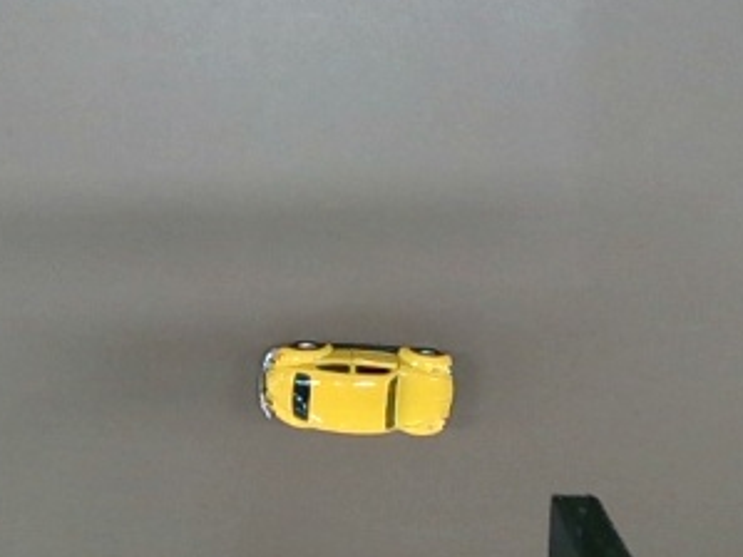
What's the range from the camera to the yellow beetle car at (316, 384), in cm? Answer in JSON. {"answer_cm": 52.7}
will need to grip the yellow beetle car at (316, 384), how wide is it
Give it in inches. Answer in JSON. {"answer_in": 1.9}
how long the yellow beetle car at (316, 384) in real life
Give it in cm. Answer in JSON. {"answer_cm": 10.8}
